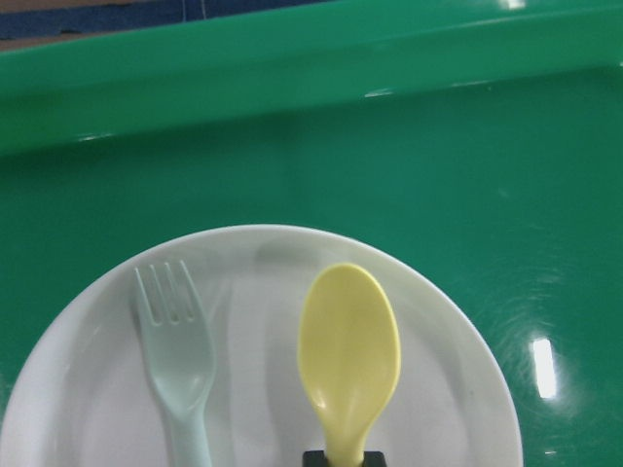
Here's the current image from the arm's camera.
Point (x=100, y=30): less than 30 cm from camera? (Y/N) Y
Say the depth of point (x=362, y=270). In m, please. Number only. 0.153
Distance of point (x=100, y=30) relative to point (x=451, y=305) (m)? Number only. 0.163
